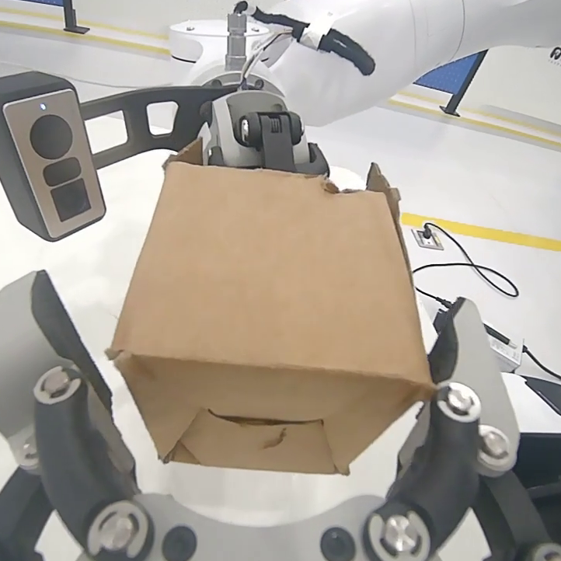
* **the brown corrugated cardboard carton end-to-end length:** 4.2 inches.
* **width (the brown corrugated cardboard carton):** 2.9 inches.
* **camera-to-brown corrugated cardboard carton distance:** 3.5 inches.
